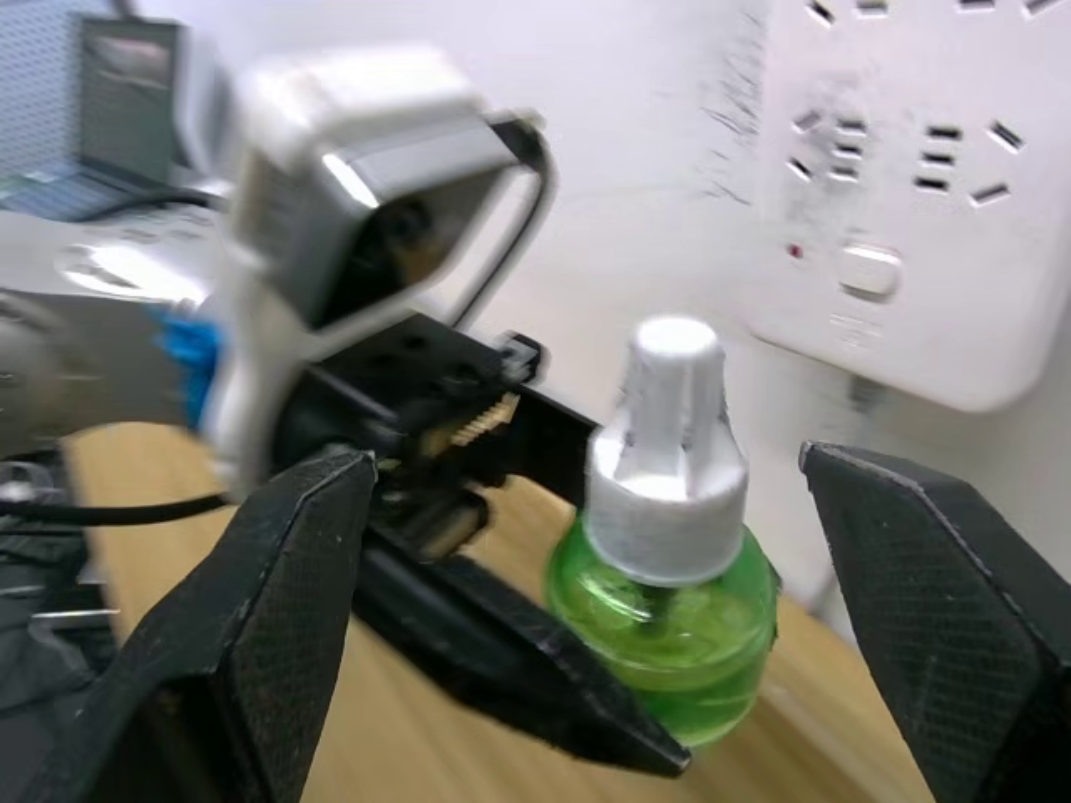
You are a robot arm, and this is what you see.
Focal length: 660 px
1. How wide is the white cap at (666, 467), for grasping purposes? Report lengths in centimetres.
About 2.5 centimeters
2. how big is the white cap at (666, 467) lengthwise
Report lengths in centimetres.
About 4.4 centimeters
